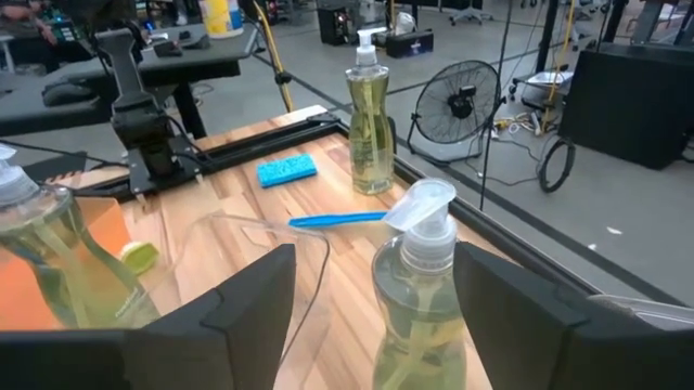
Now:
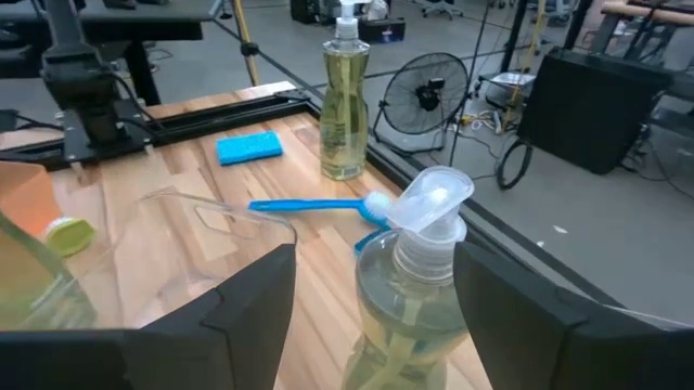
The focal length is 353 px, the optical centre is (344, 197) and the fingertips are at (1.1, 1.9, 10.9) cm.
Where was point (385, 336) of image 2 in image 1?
[405, 325]
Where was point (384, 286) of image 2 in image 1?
[396, 281]
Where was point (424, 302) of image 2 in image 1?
[431, 291]
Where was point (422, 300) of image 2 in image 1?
[429, 290]
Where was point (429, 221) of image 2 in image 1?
[420, 222]
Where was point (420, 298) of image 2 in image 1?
[427, 288]
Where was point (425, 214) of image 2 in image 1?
[415, 216]
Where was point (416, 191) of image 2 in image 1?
[410, 198]
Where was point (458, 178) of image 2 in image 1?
[443, 185]
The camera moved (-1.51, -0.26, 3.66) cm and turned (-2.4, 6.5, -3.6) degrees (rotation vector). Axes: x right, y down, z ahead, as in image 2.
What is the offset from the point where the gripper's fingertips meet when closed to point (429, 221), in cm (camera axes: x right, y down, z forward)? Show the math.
Same point in image 1: (420, 222)
Lens distortion: small
With the camera's turn undone = (420, 222) rotated by (2.4, -6.5, 3.6) degrees = (378, 210)
Disparity in x = 378 − 429 = -51 px
Pixels from centre = 378 − 344 = 34 px
Depth = (focal length × move right − pixels from centre × move ahead) / disparity = (353 × (-1.51) − 34 × 3.66) / (-51) = (-533.03 − 124.44) / (-51) = -657.47 / (-51) = 12.9 cm
Right of the camera = (x − centre x) × depth / focal length = (429 − 344) × 12.9 / 353 = 3.1 cm
Down from the camera = (y − centre y) × depth / focal length = (221 − 197) × 12.9 / 353 = 0.9 cm
From the fingertips = (right, down, depth) − fingertips = (3.1, 0.9, 12.9) − (1.1, 1.9, 10.9) = (2.0, -1.0, 2.0) cm
Between the fingers? no
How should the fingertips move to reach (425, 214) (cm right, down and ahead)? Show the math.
Same point in image 1: (415, 216)
Lens distortion: small
With the camera's turn undone = (415, 216) rotated by (2.4, -6.5, 3.6) degrees = (373, 204)
Disparity in x = 373 − 425 = -52 px
Pixels from centre = 373 − 344 = 29 px
Depth = (focal length × move right − pixels from centre × move ahead) / disparity = (353 × (-1.51) − 29 × 3.66) / (-52) = (-533.03 − 106.14) / (-52) = -639.17 / (-52) = 12.3 cm
Right of the camera = (x − centre x) × depth / focal length = (425 − 344) × 12.3 / 353 = 2.8 cm
Down from the camera = (y − centre y) × depth / focal length = (214 − 197) × 12.3 / 353 = 0.6 cm
From the fingertips = (right, down, depth) − fingertips = (2.8, 0.6, 12.3) − (1.1, 1.9, 10.9) = (1.7, -1.3, 1.4) cm
Between the fingers? no
